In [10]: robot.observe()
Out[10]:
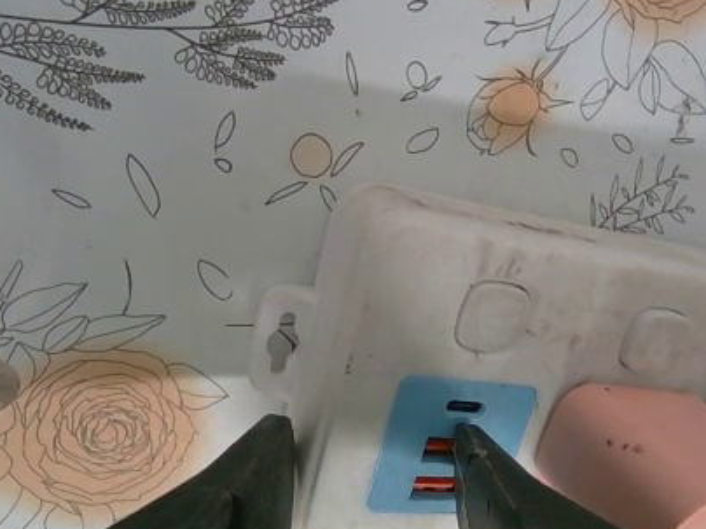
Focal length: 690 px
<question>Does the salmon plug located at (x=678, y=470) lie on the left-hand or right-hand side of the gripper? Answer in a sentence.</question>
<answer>The salmon plug located at (x=678, y=470) lies to the gripper's right.</answer>
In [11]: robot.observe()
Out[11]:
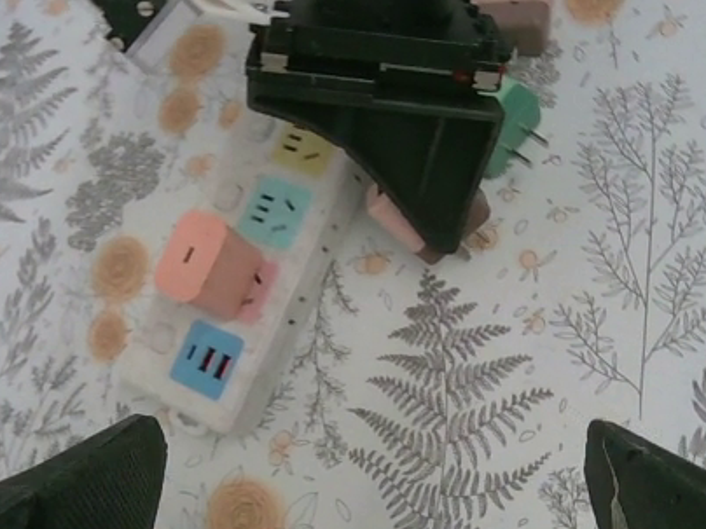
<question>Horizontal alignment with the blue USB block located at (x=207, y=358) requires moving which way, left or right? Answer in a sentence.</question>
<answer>The blue USB block located at (x=207, y=358) lies to the gripper's left.</answer>
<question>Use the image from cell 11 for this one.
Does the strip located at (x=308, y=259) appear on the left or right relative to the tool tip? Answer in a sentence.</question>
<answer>The lateral correction needed for the strip located at (x=308, y=259) is to the left.</answer>
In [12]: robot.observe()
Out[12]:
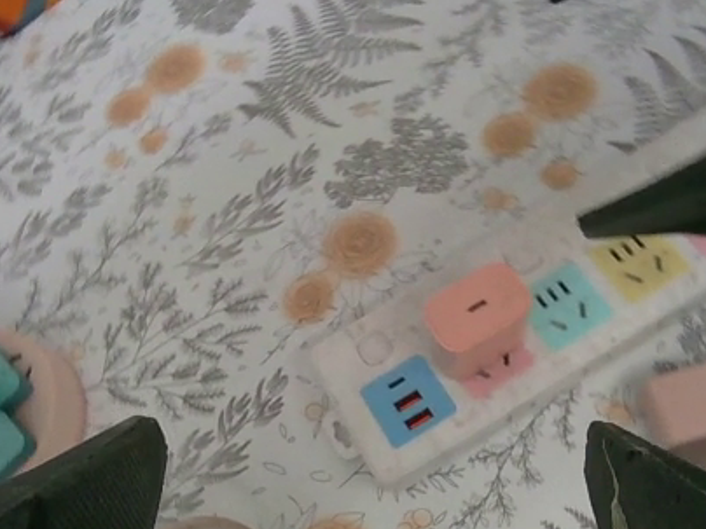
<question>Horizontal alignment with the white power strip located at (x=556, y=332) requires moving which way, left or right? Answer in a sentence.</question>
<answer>In the photo, the white power strip located at (x=556, y=332) is found to the right of the gripper.</answer>
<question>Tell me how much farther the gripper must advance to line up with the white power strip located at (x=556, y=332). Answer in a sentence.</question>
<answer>Counting only the direction the gripper points, the white power strip located at (x=556, y=332) is ahead of the jaw tips by 12.7 cm.</answer>
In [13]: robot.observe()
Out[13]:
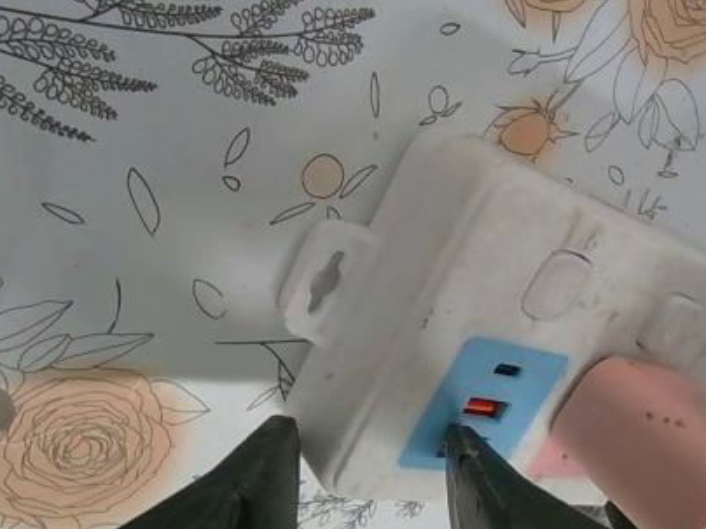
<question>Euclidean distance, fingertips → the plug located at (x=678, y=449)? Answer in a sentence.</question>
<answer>The plug located at (x=678, y=449) is located 6.3 cm from the end effector's fingertips.</answer>
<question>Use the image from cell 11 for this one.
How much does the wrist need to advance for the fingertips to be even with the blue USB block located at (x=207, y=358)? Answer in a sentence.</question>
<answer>Looking down the gripper's axis, the fingertips are behind the blue USB block located at (x=207, y=358) by 14.3 cm.</answer>
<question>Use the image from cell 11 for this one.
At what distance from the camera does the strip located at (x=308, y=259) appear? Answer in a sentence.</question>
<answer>The strip located at (x=308, y=259) sits 34.9 cm from the camera.</answer>
